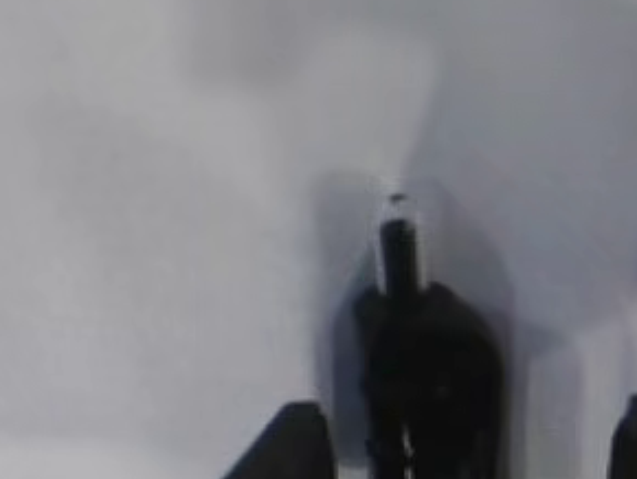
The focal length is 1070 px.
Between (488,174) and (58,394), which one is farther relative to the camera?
(58,394)

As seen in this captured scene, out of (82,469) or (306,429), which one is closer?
(306,429)

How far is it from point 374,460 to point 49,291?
0.137ft

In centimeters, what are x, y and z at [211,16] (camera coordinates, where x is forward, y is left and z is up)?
(11.3, 1.1, 2.3)

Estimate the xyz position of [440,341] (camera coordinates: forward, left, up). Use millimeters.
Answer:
(115, -13, -11)

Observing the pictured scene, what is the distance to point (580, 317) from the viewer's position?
120 millimetres

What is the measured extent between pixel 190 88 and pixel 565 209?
4.2cm

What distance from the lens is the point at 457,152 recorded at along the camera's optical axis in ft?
0.38

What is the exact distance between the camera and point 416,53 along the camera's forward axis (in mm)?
111

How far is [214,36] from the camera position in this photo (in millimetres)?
114

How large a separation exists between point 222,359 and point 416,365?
2.6 centimetres

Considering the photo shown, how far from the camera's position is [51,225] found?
12.6 cm

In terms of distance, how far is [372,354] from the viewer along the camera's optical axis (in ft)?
0.38

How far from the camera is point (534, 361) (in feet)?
0.40

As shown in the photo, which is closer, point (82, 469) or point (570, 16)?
point (570, 16)

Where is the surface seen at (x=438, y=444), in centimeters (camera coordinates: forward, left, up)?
(11.8, -1.3, -2.2)

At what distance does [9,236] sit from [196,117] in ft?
0.09

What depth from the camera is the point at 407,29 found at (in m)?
0.11

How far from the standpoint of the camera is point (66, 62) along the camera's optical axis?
0.12 metres

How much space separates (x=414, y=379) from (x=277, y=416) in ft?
0.05
